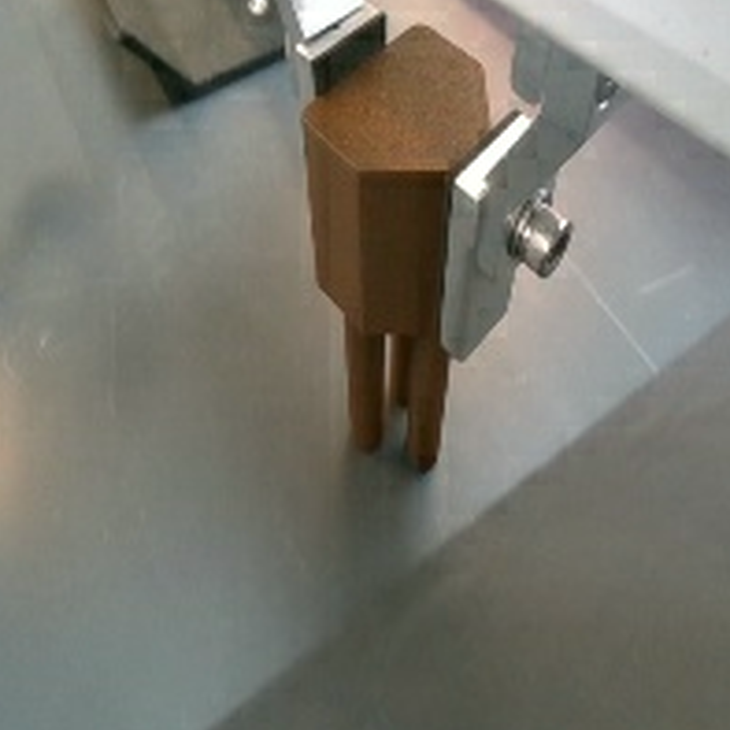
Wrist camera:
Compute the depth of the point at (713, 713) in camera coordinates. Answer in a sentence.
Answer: The point at (713, 713) sits about 96mm away.
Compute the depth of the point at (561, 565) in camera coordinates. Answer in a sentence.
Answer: The point at (561, 565) sits about 146mm away.
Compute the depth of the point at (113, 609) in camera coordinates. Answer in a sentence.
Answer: The point at (113, 609) sits about 180mm away.
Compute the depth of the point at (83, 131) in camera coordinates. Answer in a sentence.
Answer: The point at (83, 131) sits about 275mm away.
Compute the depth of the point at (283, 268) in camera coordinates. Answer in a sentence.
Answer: The point at (283, 268) sits about 239mm away.
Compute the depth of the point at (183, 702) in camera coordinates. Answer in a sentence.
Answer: The point at (183, 702) sits about 169mm away.
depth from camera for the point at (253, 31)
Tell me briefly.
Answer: Maybe 299mm.
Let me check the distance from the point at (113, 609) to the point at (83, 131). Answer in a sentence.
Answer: The distance is about 178mm.
